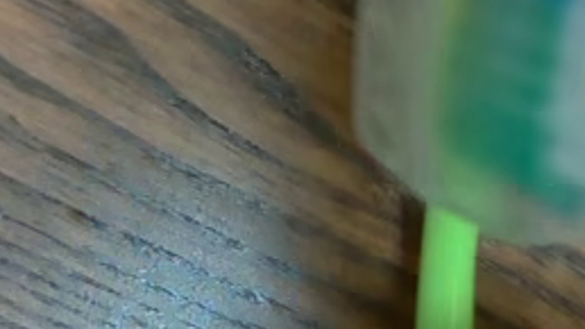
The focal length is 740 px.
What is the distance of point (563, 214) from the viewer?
0.246 ft

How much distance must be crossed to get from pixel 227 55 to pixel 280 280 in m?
0.026

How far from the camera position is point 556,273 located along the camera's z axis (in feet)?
0.257

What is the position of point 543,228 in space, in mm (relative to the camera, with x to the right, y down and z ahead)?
(27, 7, 76)

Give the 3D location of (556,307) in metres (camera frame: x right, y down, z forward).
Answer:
(0.030, 0.016, 0.079)

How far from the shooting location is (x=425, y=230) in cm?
8.0

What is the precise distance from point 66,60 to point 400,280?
0.042m

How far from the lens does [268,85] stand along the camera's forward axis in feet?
0.259

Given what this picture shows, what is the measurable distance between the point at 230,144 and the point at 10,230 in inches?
1.10

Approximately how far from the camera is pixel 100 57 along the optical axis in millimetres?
82

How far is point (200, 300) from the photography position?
0.088 m

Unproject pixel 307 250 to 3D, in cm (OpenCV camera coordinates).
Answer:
(0.2, 1.0, 8.4)

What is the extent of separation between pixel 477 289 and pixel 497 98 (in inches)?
0.89

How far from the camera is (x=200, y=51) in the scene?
3.13 inches

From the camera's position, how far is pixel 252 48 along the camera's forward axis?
0.256 ft

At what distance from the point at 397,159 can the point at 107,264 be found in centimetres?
3.6

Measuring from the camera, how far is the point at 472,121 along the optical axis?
7.3 centimetres

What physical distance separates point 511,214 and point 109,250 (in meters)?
0.045
